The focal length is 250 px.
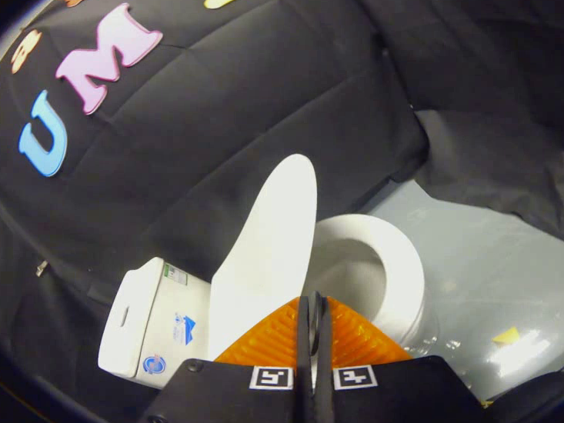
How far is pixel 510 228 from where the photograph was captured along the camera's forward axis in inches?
18.41

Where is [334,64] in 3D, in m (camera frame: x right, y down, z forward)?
(0.141, -0.501, 0.621)

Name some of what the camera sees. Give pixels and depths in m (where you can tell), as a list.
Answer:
- toilet lid [270,254]
- tank [144,322]: 0.402 m

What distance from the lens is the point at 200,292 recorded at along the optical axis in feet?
1.890

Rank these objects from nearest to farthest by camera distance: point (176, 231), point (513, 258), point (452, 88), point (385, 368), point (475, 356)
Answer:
point (385, 368)
point (475, 356)
point (513, 258)
point (452, 88)
point (176, 231)

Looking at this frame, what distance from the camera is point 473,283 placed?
46.1 centimetres

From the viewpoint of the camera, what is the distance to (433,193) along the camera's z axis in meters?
0.820

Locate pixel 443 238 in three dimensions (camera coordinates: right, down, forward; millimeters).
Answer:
(454, 92, 608)

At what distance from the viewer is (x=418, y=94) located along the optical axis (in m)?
0.677

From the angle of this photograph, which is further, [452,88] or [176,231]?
[176,231]

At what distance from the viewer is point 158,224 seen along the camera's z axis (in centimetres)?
86.6

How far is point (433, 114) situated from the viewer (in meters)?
0.698

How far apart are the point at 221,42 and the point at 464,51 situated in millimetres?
662

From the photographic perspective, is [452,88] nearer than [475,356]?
No

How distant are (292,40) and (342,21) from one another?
0.594 feet

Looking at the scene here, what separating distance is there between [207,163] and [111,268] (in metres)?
0.776

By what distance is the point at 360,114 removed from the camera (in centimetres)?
72.6

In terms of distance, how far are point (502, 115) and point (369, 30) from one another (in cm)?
50.5
